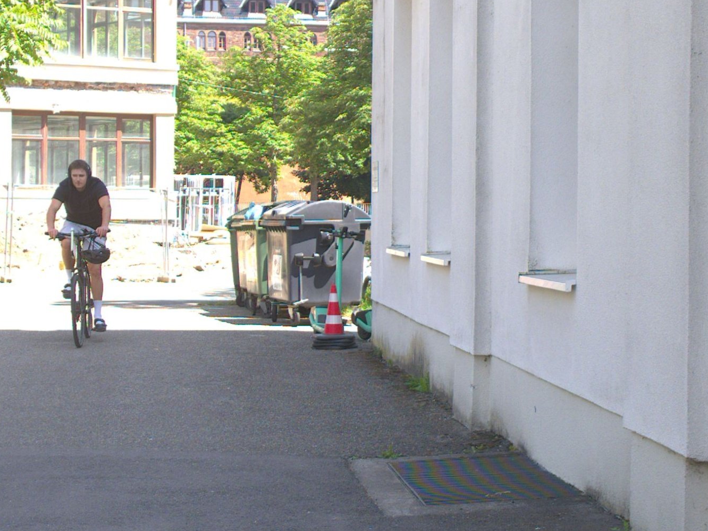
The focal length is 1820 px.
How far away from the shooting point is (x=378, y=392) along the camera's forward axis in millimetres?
13946

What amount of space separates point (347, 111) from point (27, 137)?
16802 millimetres

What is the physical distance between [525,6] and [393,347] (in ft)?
21.5

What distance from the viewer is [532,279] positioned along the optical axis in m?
10.1

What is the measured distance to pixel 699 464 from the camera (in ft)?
22.1

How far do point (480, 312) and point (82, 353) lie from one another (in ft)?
21.1

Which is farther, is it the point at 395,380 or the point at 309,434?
the point at 395,380

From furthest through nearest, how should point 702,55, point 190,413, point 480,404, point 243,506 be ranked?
point 190,413 > point 480,404 > point 243,506 > point 702,55

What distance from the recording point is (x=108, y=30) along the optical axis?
214 ft

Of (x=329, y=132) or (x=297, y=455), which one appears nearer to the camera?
(x=297, y=455)

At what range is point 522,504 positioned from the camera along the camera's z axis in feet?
29.4

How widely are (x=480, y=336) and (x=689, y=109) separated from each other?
15.7 feet

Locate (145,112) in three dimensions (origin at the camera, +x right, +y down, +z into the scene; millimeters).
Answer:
(-6861, -4988, 59693)

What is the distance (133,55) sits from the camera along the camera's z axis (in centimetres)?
5937

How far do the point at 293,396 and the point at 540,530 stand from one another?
5.58 metres

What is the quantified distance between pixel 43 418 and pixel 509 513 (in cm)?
473

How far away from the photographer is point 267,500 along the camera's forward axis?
914cm

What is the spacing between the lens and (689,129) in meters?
6.86

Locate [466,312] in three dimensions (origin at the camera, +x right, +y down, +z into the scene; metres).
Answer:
(0.73, 0.30, 11.92)

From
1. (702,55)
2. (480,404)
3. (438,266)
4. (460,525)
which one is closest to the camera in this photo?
(702,55)

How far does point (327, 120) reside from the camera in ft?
231

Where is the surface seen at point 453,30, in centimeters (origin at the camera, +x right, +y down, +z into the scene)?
(75, -177, 1377)
